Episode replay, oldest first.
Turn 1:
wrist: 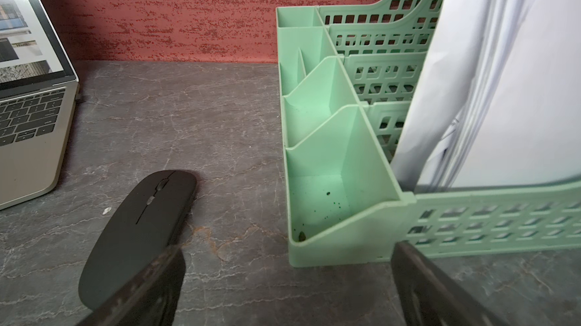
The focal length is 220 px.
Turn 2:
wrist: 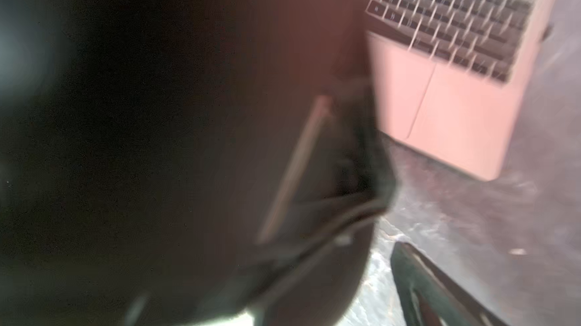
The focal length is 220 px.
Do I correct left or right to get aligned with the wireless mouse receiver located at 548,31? Right
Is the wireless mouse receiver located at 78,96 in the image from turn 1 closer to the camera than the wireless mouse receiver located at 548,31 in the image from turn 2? No
